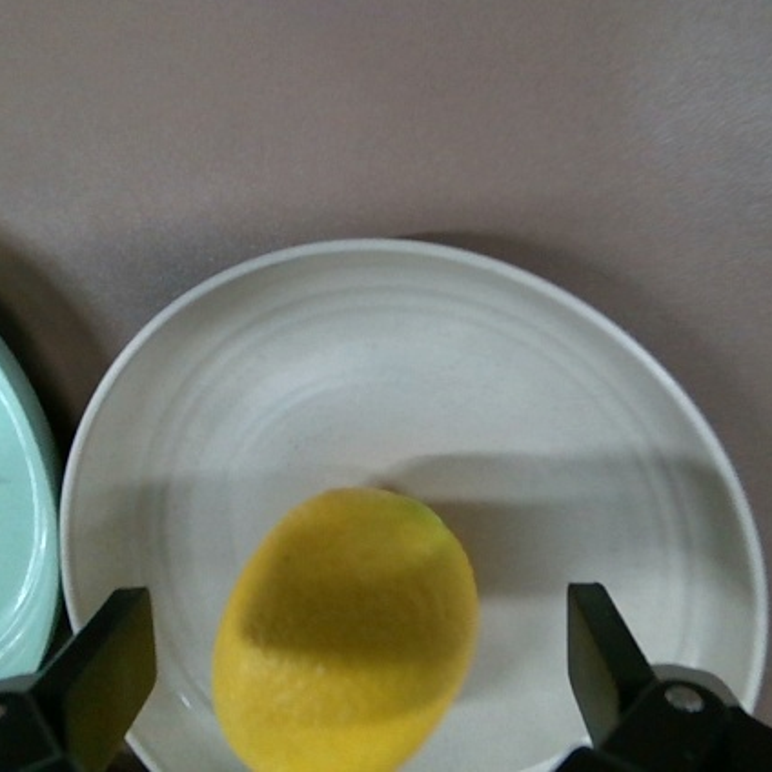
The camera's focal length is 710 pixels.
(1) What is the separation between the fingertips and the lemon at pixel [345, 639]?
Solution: 0.5 inches
